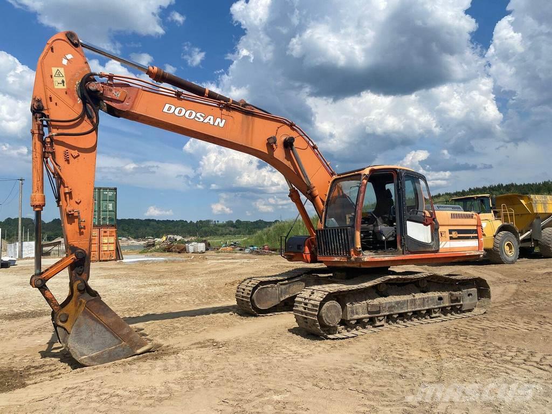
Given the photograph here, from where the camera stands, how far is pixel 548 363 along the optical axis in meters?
5.34

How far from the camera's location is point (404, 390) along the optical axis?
4.50 m

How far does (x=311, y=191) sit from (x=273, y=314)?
8.63ft

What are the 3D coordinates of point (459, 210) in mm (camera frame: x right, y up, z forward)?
(3762, -72, 8633)

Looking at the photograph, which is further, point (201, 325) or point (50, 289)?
point (50, 289)

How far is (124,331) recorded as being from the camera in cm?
586

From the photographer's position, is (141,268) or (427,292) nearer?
(427,292)

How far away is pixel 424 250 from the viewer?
7598 mm

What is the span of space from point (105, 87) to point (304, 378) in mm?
5156

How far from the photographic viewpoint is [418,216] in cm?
763

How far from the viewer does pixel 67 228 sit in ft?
19.6

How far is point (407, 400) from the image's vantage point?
4227 millimetres

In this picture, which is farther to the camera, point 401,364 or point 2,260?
point 2,260

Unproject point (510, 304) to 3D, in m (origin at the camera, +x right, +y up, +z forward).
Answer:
(5.26, -2.18, 9.41)

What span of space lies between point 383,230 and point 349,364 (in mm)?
2735

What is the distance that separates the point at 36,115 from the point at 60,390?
3.75m

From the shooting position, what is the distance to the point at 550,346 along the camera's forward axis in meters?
6.10

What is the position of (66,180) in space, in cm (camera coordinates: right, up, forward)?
(-303, 39, 607)

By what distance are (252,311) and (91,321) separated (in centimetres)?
341

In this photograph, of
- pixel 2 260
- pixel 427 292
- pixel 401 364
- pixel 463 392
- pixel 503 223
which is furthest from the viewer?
pixel 2 260

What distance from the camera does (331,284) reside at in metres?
7.61

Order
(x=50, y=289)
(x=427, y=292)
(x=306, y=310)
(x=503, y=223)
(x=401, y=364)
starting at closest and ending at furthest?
(x=401, y=364) → (x=306, y=310) → (x=427, y=292) → (x=50, y=289) → (x=503, y=223)

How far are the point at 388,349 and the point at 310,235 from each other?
118 inches
